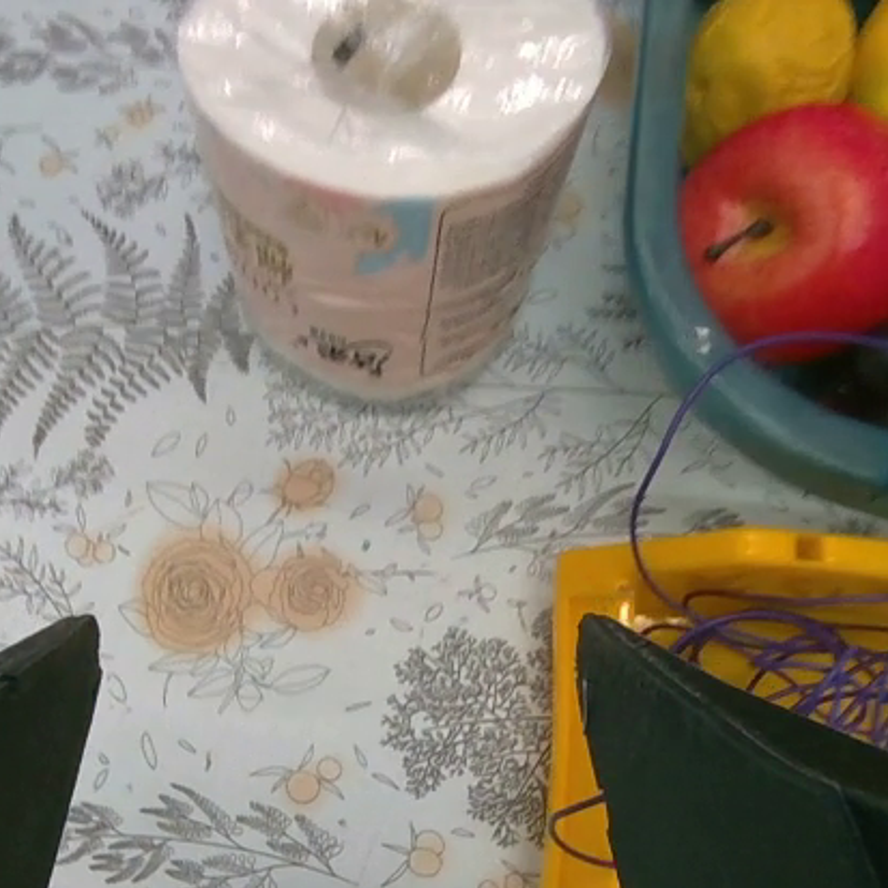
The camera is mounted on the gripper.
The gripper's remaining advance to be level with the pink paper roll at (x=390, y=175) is 116 millimetres.
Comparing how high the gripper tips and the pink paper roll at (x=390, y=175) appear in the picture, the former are lower.
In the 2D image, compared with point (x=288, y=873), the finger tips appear higher.
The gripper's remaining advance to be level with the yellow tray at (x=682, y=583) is 61 millimetres.
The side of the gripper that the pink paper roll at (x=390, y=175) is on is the right.
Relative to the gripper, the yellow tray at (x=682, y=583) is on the right.
